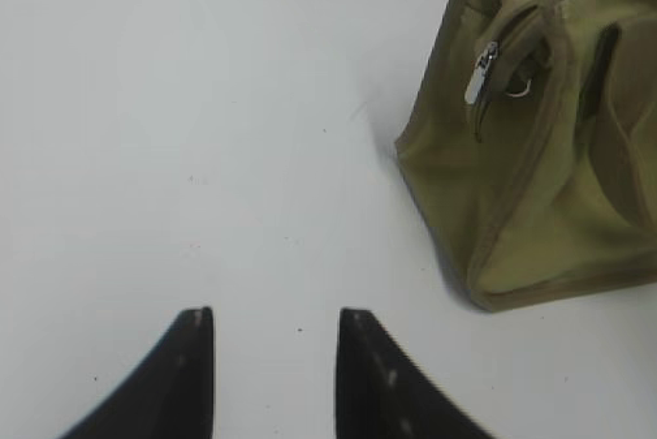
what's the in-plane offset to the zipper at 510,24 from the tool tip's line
right by 13.3 cm, up by 2.7 cm
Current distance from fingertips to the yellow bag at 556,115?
approximately 27.7 cm
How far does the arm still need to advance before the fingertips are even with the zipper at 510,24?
approximately 26.5 cm
